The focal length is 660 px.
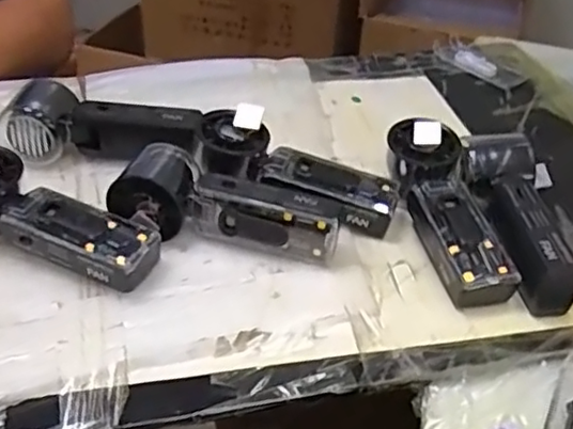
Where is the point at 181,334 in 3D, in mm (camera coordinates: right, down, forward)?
(-67, 77, 422)

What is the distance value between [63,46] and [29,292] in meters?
0.416

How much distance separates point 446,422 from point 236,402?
0.127 m

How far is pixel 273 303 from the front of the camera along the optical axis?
1.467 feet

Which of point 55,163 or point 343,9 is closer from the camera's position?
point 55,163

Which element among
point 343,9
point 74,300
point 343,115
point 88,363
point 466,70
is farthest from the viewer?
point 343,9

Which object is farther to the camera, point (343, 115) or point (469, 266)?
point (343, 115)

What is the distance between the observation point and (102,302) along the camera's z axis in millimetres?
443

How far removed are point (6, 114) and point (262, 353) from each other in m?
0.303

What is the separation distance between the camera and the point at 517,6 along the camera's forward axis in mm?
1783

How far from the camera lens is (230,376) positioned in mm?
409

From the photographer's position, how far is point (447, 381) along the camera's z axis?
0.418 meters

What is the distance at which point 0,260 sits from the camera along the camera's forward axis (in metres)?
0.474

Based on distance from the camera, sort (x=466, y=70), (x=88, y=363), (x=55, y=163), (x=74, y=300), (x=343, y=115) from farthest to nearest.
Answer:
1. (x=466, y=70)
2. (x=343, y=115)
3. (x=55, y=163)
4. (x=74, y=300)
5. (x=88, y=363)

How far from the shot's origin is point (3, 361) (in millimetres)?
401

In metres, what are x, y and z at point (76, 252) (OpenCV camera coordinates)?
(-0.140, 0.025, 0.440)

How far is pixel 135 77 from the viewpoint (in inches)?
27.97

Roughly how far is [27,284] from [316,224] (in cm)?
20.5

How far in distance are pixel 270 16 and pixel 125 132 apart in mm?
1224

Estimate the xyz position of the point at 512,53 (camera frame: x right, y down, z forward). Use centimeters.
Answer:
(27.9, -19.9, 82.2)

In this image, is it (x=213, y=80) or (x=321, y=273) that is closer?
(x=321, y=273)

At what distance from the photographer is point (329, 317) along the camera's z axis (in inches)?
17.47

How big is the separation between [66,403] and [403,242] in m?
0.269
